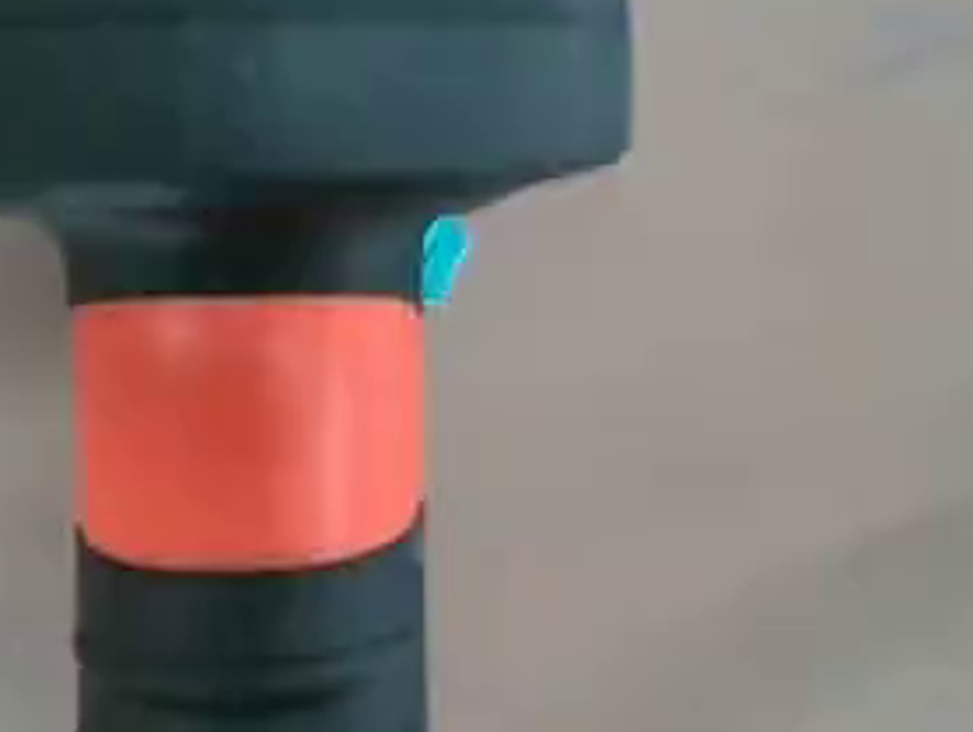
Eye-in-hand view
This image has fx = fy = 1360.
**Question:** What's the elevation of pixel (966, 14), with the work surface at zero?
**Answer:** 0 mm

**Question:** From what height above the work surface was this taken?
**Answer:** 269 mm

